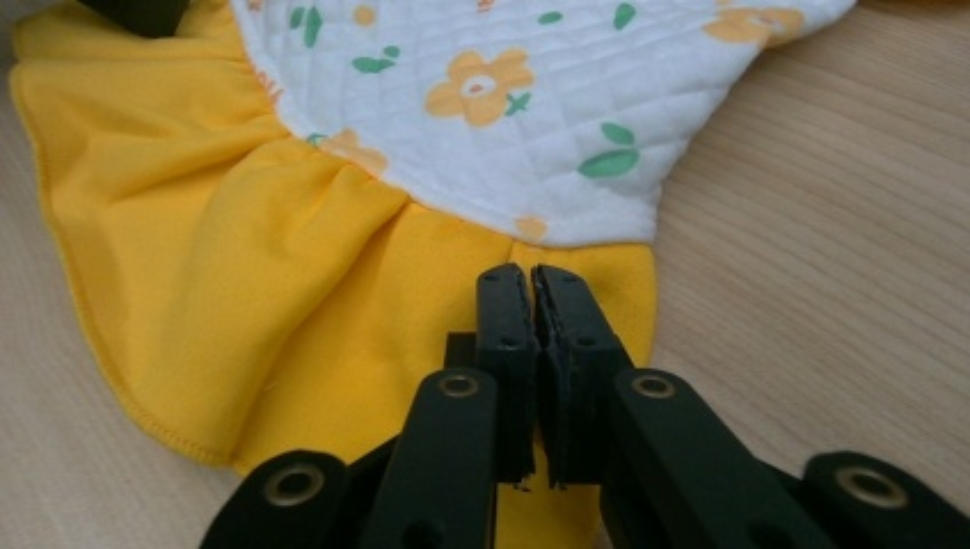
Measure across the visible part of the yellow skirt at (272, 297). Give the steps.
True size ≈ 7.1 cm
Endpoints: (183, 454), (350, 162)
Apparent size = √((350 − 183)² + (454 − 162)²) = 336 px
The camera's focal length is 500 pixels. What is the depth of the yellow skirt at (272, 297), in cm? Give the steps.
Distance = focal length × true size / apparent size = 500 × 7.1 / 336 = 10.6 cm
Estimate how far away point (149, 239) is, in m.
0.123
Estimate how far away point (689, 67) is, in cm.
11.3
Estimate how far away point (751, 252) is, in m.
0.121
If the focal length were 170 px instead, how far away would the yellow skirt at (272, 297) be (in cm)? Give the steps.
Distance = focal length × true size / apparent size = 170 × 7.1 / 336 = 3.6 cm
